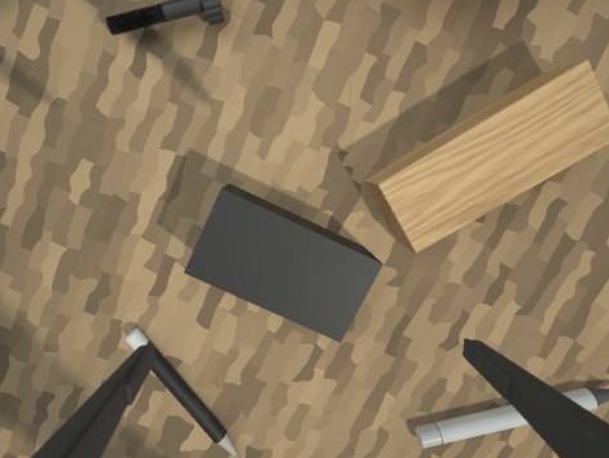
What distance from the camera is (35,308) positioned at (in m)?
0.244

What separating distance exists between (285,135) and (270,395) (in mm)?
177

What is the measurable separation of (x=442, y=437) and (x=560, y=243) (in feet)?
0.494

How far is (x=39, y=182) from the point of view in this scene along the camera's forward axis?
0.231 m

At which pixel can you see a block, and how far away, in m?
(283, 262), 0.210 m

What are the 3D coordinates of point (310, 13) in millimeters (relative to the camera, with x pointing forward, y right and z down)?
(229, 2, -125)

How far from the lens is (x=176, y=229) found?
24.4cm

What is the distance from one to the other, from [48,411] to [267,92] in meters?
0.265

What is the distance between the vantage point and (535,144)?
220 millimetres

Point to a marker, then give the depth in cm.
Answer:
(184, 395), 25.3 cm

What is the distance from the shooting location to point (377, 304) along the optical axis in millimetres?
265

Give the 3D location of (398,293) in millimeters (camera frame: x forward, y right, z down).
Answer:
(265, 61, 43)

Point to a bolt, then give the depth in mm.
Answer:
[172, 9], 206 mm

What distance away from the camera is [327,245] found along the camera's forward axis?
0.689 ft

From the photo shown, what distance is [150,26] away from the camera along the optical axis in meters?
0.222

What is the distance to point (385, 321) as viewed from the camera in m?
0.268
